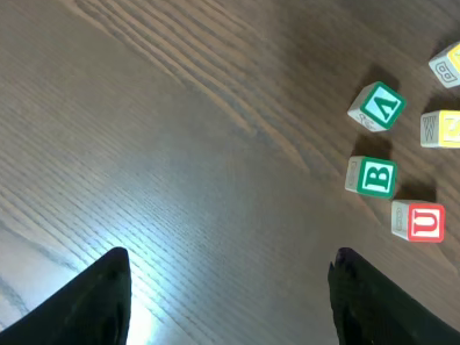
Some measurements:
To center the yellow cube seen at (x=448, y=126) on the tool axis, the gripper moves 7.2 inches right and 2.2 inches down.
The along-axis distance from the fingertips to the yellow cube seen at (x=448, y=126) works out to 8.4 inches.
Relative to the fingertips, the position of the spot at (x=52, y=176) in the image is higher.
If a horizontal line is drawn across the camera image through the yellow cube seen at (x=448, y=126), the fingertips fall below it.
